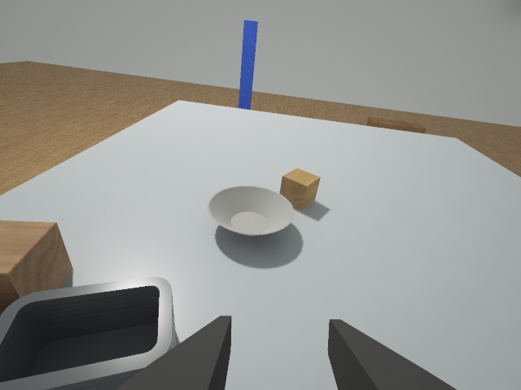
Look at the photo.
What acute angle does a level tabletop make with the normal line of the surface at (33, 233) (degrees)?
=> Around 90°
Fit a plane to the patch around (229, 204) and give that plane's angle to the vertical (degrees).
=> Around 49°
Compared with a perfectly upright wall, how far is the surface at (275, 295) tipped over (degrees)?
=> Around 90°
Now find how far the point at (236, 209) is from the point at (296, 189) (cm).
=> Around 8.2 centimetres
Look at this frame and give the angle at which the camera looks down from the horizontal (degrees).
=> Around 31°
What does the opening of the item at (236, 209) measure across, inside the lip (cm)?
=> Around 9.2 centimetres
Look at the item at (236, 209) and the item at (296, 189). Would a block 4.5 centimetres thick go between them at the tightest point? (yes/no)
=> No
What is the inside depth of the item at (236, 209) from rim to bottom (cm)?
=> Around 2.2 centimetres
